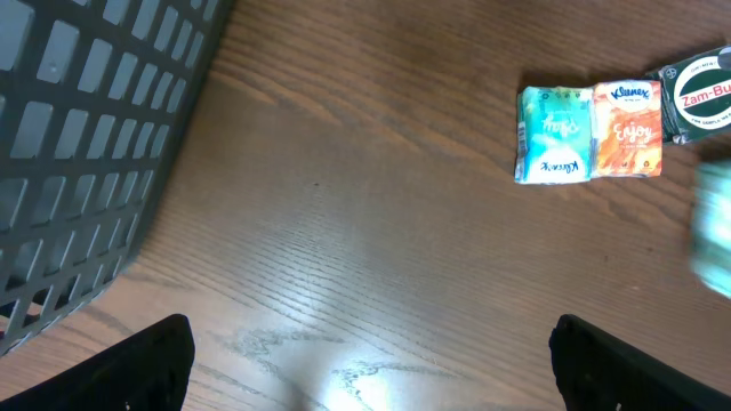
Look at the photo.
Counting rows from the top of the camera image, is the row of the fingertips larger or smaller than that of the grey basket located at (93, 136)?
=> larger
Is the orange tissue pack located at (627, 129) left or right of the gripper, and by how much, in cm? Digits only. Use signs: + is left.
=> -19.8
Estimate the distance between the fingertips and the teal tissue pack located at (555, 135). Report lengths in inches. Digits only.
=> 9.9
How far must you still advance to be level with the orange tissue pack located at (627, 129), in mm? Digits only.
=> 208
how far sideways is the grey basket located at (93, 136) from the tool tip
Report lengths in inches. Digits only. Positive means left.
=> +5.8
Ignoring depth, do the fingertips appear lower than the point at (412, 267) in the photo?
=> yes
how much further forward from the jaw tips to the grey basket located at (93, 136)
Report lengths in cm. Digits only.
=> 12.2
